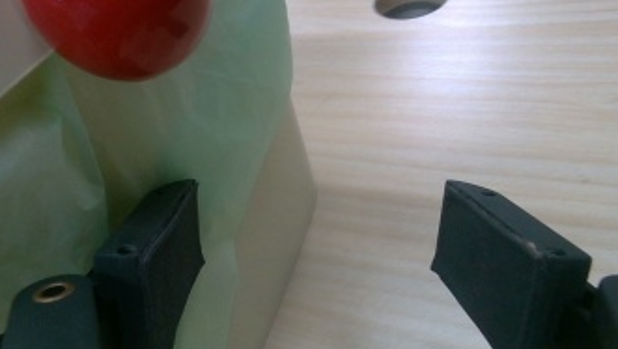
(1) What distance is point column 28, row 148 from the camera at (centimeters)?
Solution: ~6.4 cm
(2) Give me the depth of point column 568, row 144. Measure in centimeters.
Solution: ~18.6 cm
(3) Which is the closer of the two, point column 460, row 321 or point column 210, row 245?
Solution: point column 210, row 245
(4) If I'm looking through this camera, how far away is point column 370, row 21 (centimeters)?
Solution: ~28.1 cm
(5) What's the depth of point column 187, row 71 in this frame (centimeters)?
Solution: ~8.9 cm
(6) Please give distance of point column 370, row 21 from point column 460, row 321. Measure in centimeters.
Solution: ~20.5 cm
